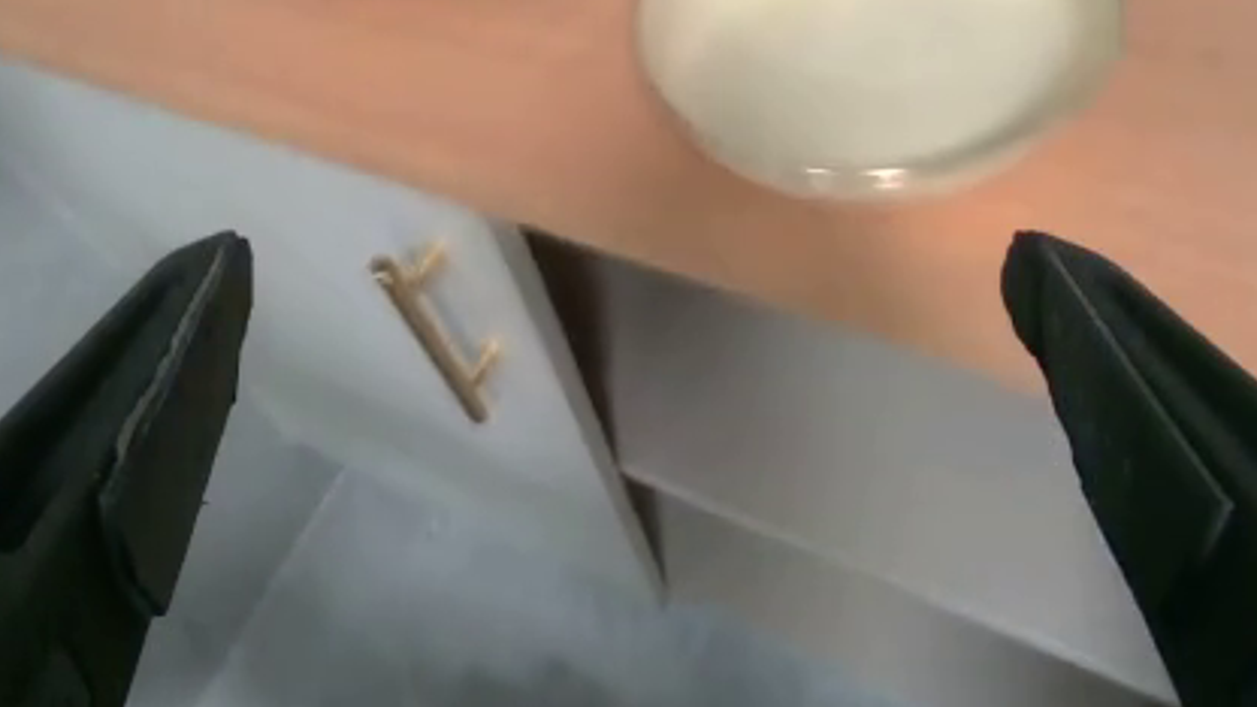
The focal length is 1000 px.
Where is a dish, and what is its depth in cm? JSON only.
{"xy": [874, 13], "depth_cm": 31.8}
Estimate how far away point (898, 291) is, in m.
0.263
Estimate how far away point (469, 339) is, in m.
0.501
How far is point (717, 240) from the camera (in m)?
0.281
